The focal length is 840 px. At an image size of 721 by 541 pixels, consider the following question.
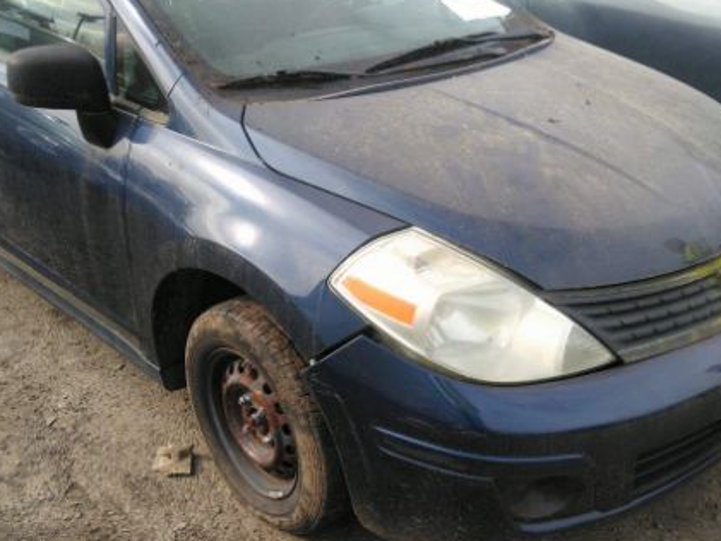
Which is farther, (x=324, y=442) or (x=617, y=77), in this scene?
(x=617, y=77)

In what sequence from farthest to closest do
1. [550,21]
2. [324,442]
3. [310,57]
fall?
[550,21] → [310,57] → [324,442]

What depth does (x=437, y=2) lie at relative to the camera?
9.53 feet

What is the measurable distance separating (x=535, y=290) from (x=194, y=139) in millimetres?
963

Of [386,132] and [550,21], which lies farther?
[550,21]

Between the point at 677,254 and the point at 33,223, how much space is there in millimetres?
2003

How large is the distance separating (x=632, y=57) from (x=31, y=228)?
2752 mm

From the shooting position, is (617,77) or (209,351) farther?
(617,77)

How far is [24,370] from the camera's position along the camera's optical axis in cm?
304

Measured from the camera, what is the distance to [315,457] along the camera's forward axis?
205cm

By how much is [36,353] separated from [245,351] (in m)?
1.40

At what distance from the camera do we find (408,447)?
6.03ft

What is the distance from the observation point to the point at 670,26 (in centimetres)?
378

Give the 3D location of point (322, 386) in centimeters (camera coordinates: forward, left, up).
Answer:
(191, 9, -26)

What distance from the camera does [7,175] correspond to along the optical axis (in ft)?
9.22

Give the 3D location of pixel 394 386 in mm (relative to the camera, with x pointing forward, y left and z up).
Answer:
(1805, -72, -246)

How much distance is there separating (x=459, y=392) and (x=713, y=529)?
1.01m

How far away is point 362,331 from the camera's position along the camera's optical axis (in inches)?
72.7

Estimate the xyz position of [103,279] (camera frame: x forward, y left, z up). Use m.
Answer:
(2.57, 0.79, -0.03)

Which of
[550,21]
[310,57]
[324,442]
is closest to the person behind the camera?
[324,442]

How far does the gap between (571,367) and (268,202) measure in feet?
2.58

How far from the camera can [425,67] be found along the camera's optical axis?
2556 millimetres

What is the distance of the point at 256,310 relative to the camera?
2118 mm
